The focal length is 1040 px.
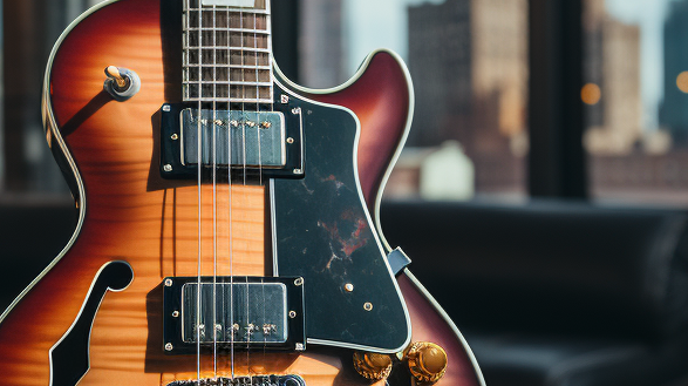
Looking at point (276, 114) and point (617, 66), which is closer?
point (276, 114)

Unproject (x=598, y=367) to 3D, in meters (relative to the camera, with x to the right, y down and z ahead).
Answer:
(0.55, 0.38, 2.29)

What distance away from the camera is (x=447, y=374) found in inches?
32.7

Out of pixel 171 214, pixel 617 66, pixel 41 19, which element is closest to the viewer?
pixel 171 214

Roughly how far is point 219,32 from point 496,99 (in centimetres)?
318

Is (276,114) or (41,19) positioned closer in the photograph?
(276,114)

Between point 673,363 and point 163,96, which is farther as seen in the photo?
point 673,363

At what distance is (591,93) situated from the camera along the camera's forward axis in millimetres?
3703

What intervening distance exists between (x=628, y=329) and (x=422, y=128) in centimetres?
177

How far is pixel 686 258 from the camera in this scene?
2659 mm

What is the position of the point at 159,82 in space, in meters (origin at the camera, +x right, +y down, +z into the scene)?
(-0.15, -0.09, 0.84)

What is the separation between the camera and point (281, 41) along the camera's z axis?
4442 millimetres

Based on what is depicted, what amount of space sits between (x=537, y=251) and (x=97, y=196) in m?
2.01

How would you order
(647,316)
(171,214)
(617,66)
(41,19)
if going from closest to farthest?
1. (171,214)
2. (647,316)
3. (617,66)
4. (41,19)

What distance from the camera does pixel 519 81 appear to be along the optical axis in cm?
384

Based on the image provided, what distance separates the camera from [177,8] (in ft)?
2.82

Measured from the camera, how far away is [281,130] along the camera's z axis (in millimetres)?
851

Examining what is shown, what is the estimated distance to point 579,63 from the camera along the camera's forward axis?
3.70 m

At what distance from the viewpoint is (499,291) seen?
2.70 meters

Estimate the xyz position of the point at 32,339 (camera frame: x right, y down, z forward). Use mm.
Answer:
(-234, 110, 759)

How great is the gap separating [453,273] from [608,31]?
1.33 m

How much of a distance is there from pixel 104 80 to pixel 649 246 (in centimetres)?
197

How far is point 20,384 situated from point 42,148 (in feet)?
15.7
